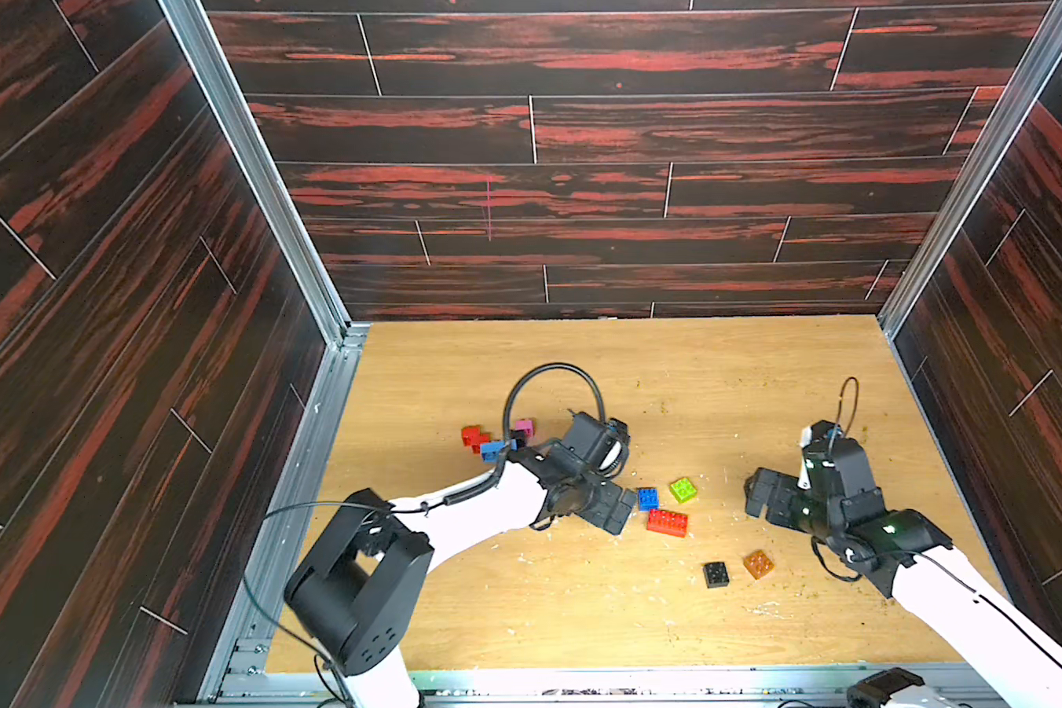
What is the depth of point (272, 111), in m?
0.894
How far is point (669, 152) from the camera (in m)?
0.935
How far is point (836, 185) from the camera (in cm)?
97.8
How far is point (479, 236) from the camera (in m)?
1.062
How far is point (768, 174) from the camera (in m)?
0.971
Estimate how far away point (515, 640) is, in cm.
83.9
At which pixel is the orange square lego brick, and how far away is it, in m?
(756, 563), 0.890 m
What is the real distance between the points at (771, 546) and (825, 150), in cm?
65.1
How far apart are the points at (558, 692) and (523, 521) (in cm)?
34.7
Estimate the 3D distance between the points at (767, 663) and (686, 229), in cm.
72.7
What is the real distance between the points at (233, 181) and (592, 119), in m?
0.580
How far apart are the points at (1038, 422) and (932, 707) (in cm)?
47.8
